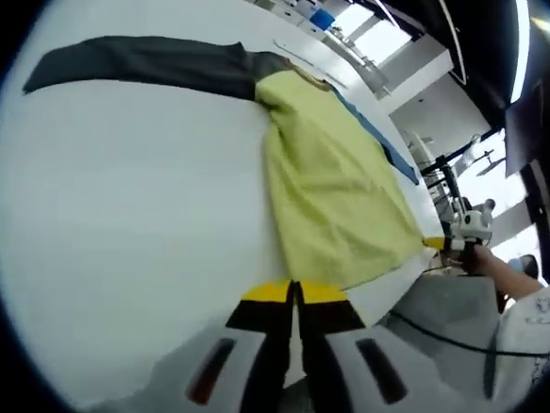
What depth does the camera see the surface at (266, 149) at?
around 19.4 cm
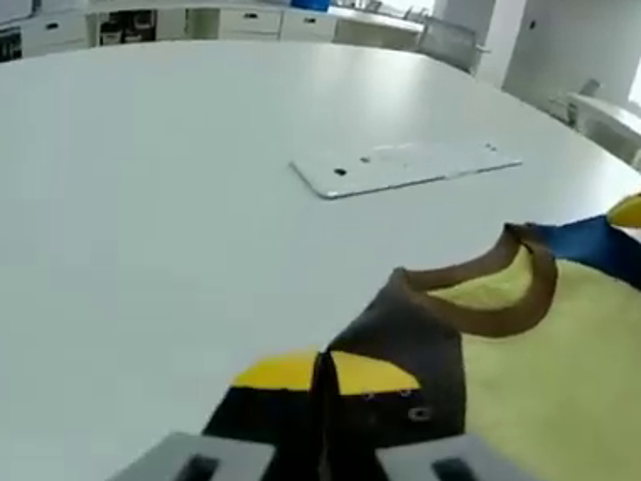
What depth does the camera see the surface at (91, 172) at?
around 22.2 cm
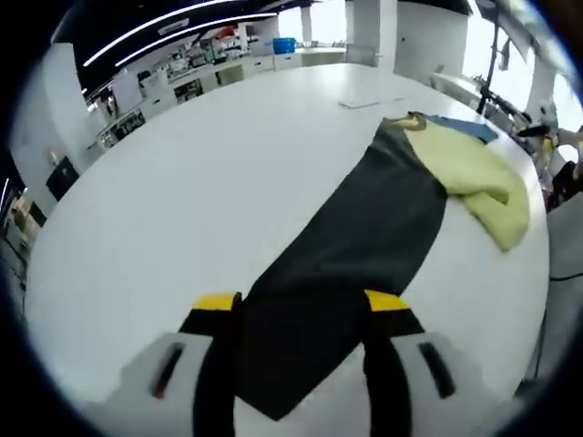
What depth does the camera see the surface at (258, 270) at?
around 16.7 cm
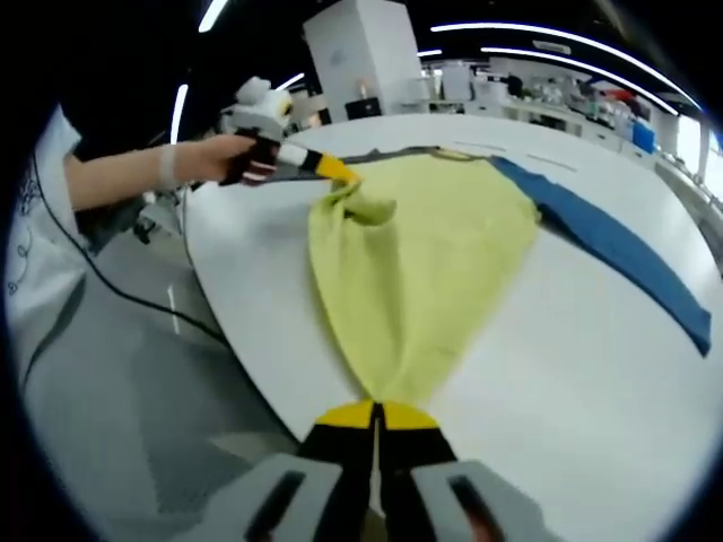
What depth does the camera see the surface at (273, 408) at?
around 13.8 cm
